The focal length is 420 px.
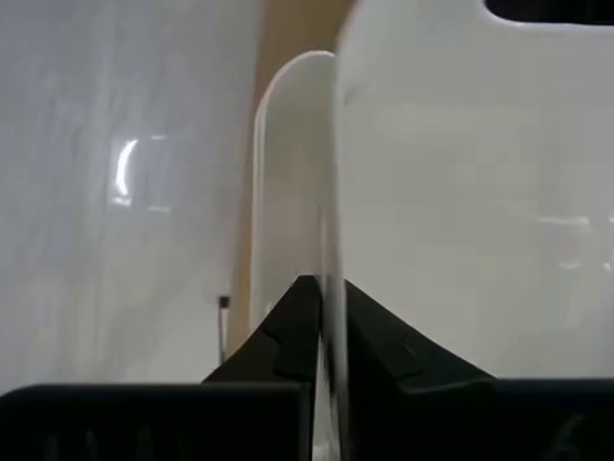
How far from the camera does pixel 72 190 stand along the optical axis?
14.20 inches

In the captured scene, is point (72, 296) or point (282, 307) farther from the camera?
point (72, 296)

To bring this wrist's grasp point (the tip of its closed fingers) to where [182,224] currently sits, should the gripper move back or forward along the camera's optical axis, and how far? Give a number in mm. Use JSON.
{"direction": "forward", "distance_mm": 276}

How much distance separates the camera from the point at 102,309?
14.69 inches

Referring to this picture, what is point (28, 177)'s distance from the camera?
0.351 meters

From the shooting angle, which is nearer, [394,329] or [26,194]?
[394,329]

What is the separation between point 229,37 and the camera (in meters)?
0.385

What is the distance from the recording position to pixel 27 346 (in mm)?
360

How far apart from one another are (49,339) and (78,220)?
11.1 centimetres

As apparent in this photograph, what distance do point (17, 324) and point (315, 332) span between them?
1.274 feet

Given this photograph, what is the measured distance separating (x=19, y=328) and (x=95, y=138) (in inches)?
7.15

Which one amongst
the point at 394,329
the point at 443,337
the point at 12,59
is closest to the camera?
the point at 394,329

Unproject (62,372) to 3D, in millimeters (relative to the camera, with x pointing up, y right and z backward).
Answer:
(-129, -223, -368)

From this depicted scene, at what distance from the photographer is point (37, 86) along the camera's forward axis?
34.9 centimetres

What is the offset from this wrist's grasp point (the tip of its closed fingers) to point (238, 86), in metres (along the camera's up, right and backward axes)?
(0.154, -0.071, -0.280)

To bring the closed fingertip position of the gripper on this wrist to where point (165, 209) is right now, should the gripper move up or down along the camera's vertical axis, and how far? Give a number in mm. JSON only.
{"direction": "up", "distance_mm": 38}

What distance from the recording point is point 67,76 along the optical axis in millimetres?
354

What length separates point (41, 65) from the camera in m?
0.349

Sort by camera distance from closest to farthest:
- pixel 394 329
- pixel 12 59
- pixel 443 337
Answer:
pixel 394 329 → pixel 443 337 → pixel 12 59

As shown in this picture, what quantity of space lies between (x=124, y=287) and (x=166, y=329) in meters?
0.056

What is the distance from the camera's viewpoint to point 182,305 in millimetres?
390

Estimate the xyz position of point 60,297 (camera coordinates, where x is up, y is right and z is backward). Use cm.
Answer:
(-6.1, -22.2, -36.4)

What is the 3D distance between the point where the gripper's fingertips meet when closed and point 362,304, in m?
0.022

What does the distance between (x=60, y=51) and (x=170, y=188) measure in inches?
5.89

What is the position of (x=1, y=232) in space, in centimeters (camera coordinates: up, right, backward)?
(-0.2, -26.6, -34.9)
